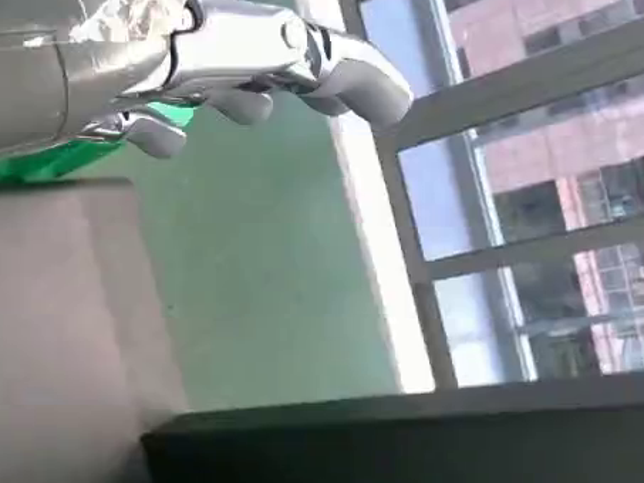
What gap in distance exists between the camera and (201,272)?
1.329 feet

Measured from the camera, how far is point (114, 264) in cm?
32.5

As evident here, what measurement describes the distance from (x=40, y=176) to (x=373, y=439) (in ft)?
0.666

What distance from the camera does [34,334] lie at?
0.880 ft

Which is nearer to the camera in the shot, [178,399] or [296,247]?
[178,399]

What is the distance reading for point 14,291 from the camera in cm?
26.4

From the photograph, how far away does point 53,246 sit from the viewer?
29.0 centimetres

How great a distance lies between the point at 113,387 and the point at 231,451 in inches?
2.91

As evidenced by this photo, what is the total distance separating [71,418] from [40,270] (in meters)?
0.072

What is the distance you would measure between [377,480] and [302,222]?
358mm

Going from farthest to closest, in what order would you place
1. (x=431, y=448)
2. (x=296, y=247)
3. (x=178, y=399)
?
1. (x=296, y=247)
2. (x=178, y=399)
3. (x=431, y=448)

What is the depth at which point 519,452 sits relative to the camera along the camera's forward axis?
0.211m

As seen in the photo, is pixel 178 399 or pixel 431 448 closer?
pixel 431 448

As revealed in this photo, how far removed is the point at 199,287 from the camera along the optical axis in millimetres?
400

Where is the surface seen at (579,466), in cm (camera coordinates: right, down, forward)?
(8.3, 7.3, 20.2)

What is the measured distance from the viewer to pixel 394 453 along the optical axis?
0.768 ft

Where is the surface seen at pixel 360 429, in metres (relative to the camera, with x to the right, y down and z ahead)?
(0.015, 0.075, 0.241)

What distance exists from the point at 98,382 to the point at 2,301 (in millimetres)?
65

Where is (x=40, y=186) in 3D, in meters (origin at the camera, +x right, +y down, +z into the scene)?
(-0.141, -0.028, 0.293)

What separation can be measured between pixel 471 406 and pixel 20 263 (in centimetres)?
20.6

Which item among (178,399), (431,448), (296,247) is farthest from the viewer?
(296,247)

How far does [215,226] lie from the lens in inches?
17.21
